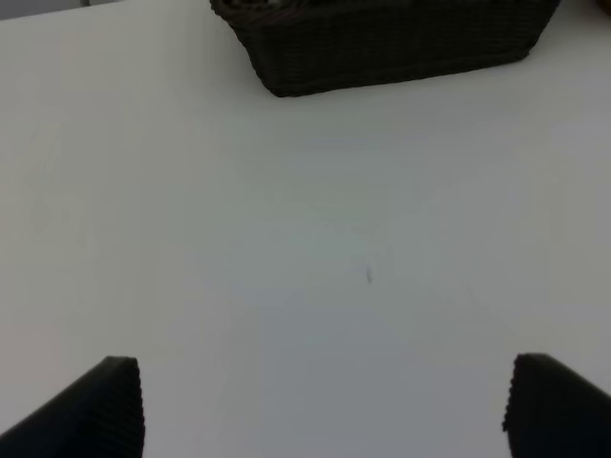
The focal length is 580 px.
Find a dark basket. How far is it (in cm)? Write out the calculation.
Pixel: (383, 48)
Edge pixels: (245, 48), (532, 48)
Apparent span = 532 - 245 = 287 px
Real span ≈ 24.1 cm
Depth = focal length * real span / apparent span = 580 * 24.1 / 287 = 48.7 cm
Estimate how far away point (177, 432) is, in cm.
35.6
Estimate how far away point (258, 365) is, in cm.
37.6
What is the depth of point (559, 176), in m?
0.45
